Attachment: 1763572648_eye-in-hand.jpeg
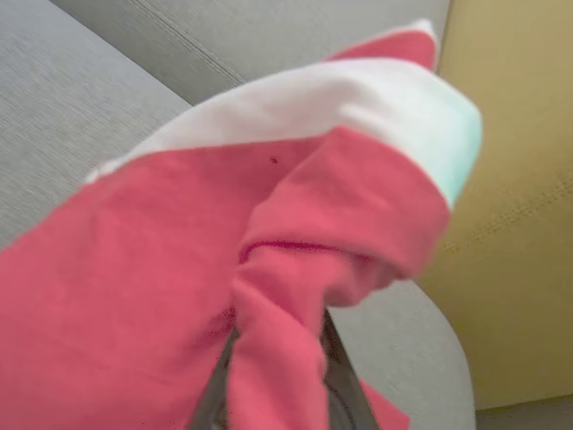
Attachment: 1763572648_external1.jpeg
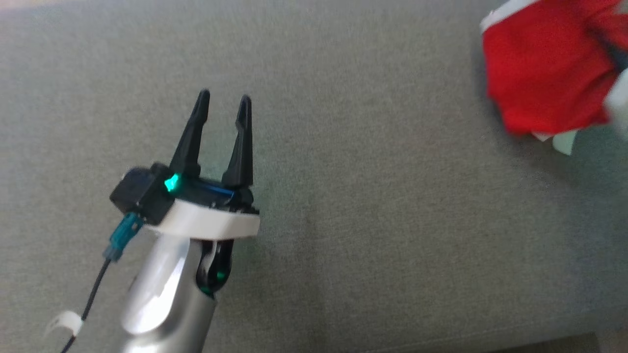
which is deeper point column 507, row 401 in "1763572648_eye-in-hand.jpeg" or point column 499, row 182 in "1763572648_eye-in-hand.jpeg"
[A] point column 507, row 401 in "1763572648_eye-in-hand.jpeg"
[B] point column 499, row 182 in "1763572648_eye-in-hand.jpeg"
A

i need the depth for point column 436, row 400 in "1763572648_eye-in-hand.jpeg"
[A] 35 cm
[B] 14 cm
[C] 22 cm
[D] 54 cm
A

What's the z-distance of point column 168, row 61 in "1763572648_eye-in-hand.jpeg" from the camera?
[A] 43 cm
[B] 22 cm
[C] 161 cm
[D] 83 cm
A

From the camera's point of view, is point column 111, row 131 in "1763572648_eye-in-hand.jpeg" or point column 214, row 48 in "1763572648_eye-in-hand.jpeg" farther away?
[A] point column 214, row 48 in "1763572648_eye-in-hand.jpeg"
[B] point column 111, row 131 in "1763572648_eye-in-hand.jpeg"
A

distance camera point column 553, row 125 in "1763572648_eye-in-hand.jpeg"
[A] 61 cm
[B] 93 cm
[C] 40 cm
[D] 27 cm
C

